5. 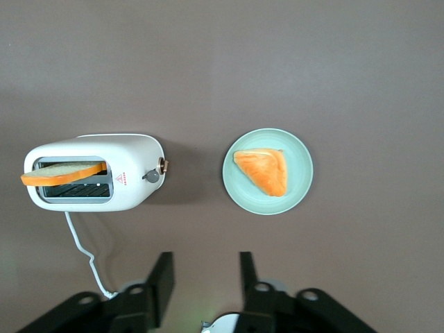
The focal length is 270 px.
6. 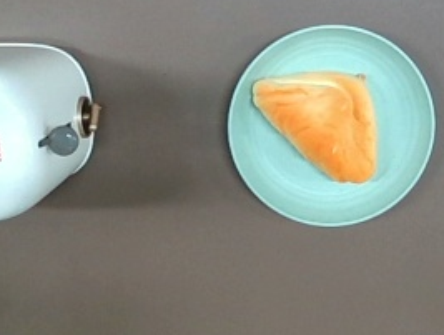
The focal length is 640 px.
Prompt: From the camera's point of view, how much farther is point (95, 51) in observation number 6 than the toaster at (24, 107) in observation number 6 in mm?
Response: That's about 133 millimetres.

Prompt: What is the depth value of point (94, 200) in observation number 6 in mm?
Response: 677 millimetres, roughly.

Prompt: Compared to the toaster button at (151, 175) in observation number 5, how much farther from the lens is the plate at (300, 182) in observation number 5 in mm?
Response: Roughly 109 millimetres farther from the camera.

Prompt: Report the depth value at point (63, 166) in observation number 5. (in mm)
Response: About 472 millimetres.

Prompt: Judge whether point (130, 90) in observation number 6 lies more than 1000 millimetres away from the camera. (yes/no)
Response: no

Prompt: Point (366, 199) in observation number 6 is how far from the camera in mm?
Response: Depth: 632 millimetres.

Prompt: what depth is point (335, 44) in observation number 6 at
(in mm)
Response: Its depth is about 595 millimetres.

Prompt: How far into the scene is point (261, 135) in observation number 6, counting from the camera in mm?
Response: Its depth is about 630 millimetres.

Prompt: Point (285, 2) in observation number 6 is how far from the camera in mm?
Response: Around 599 millimetres.

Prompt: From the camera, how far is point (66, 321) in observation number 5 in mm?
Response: About 88 millimetres.

